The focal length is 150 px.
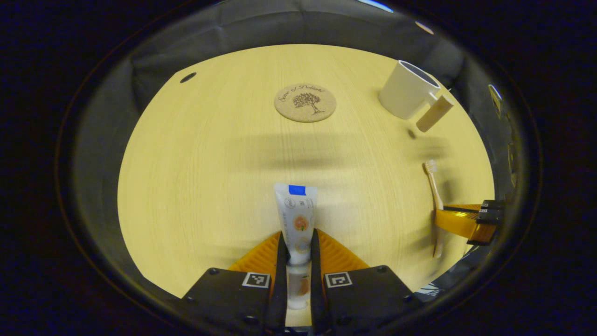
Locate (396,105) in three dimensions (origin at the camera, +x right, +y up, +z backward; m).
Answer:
(0.160, 0.124, -0.181)

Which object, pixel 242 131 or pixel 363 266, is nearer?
pixel 363 266

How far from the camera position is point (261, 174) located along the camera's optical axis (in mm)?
166

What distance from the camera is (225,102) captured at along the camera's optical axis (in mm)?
202

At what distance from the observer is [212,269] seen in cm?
6.0

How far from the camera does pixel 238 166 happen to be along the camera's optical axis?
16.9 centimetres

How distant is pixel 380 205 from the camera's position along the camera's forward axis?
6.13 inches

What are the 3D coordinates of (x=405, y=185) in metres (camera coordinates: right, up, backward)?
(0.146, -0.020, -0.164)

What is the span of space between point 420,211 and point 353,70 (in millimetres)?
336

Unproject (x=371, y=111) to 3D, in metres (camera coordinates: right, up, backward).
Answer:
(0.116, 0.110, -0.200)

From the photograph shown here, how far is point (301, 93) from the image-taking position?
0.675 feet

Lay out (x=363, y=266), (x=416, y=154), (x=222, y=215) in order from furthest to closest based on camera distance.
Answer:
1. (x=416, y=154)
2. (x=222, y=215)
3. (x=363, y=266)

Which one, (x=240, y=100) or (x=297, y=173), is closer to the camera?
(x=297, y=173)

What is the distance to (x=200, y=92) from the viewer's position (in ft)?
0.713

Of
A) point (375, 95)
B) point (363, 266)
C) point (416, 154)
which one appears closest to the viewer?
point (363, 266)

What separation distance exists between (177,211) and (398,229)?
29.2 cm

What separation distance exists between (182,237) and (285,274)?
0.163 m

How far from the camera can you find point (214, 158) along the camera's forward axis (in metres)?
0.171

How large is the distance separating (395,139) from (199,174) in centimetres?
28.3

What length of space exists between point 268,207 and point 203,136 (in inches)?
5.95

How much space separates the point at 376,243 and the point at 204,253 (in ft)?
0.698

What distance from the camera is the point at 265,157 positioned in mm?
172

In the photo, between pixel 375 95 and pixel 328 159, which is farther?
pixel 375 95
